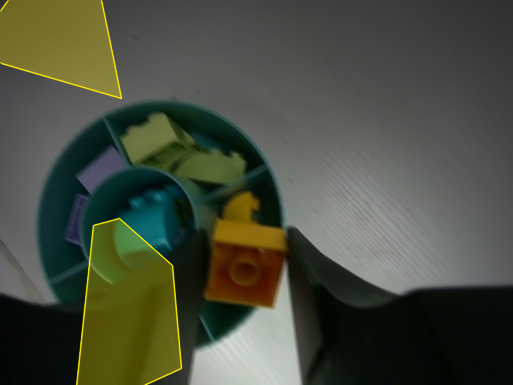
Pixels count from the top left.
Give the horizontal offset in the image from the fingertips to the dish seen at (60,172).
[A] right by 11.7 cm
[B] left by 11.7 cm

B

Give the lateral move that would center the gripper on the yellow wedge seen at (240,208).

left by 0.7 cm

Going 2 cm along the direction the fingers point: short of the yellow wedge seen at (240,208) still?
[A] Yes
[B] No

A

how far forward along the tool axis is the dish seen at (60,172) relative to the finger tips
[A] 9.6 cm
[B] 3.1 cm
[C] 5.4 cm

C

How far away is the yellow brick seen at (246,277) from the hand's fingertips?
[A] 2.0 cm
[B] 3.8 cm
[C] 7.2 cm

A

